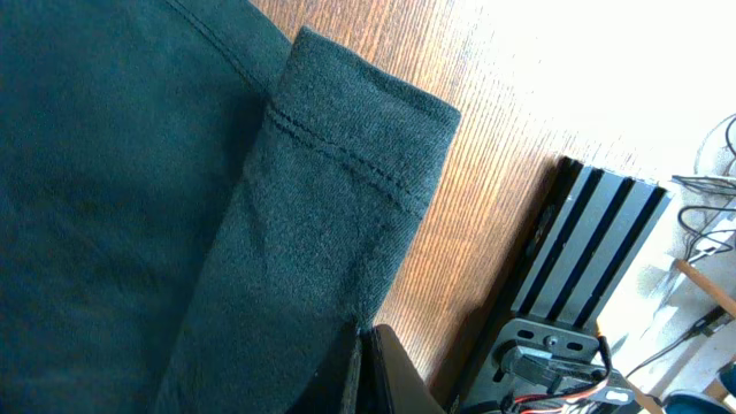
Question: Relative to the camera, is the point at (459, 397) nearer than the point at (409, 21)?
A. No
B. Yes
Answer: A. No

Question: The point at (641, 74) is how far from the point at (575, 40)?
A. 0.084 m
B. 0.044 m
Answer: B. 0.044 m

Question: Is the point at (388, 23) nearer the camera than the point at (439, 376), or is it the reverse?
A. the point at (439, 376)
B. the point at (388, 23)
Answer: B. the point at (388, 23)

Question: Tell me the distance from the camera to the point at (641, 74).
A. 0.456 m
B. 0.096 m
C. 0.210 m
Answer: C. 0.210 m

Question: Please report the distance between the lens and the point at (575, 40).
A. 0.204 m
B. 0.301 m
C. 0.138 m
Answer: A. 0.204 m

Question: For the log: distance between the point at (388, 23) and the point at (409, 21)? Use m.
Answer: 0.012 m

